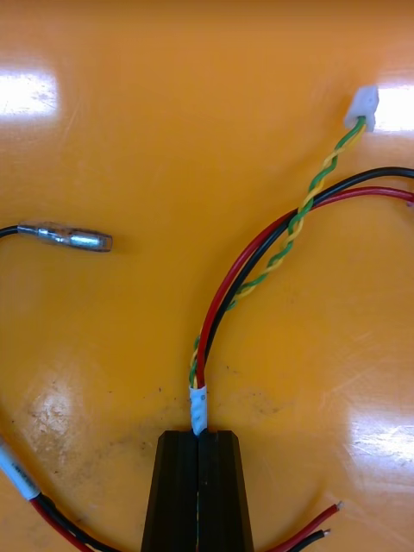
Operator: I'd like the distance from the camera to the spot at pixel (37, 405). Answer in centimetres. Return JSON.
Robot: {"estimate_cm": 9.9}
Operator: Could you estimate how far the spot at pixel (320, 406) is from the camera, in centimetres? Return JSON.
Robot: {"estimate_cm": 9.6}
Operator: How far from the camera would you say the spot at pixel (146, 447) is, in centimetres? Return JSON.
Robot: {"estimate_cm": 10.1}
Operator: i need the depth for the spot at pixel (313, 523)
Answer in centimetres. Return JSON.
Robot: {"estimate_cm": 10.6}
Operator: I'd like the distance from the camera to the spot at pixel (198, 163). Answer in centimetres. Return JSON.
Robot: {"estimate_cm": 8.0}
